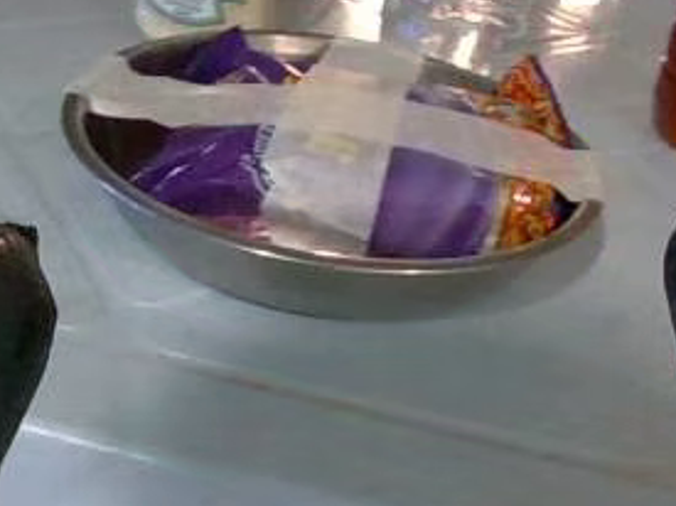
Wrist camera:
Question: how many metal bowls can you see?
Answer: just one

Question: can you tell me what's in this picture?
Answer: A shiny metal bowl holding purple and orange snack packaging, with strips of pale tape crossed over the top, sits on a light tiled surface.

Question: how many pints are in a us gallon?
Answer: 8 pints

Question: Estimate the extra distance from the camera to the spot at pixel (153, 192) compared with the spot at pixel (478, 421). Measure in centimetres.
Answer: 4.0 cm

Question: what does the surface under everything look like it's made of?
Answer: It looks like smooth, pale tiles with visible joints between them.

